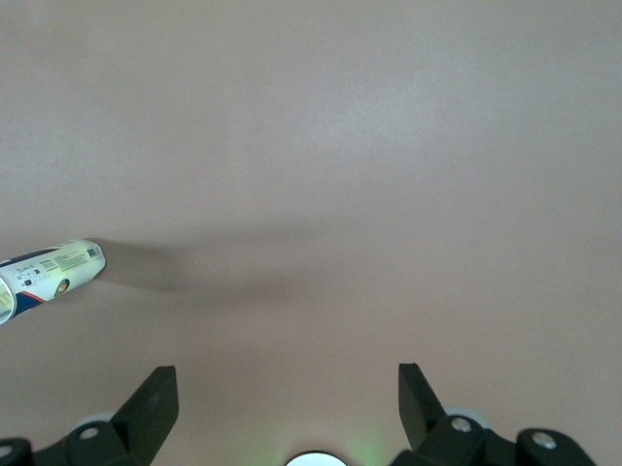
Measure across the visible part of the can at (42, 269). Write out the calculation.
Actual size ≈ 6.8 cm
Edges: (34, 253), (56, 296)
Size in pixels = sqrt((56 - 34)^2 + (296 - 253)^2) = 48 px
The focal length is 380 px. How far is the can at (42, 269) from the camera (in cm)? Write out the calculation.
Distance from the camera = focal length * actual size / size in pixels = 380 * 6.8 / 48 = 53.8 cm
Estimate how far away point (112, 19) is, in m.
0.581
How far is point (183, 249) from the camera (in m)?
0.646
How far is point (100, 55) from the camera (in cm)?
59.1
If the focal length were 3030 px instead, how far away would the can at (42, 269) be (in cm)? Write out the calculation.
Distance from the camera = focal length * actual size / size in pixels = 3030 * 6.8 / 48 = 429.2 cm
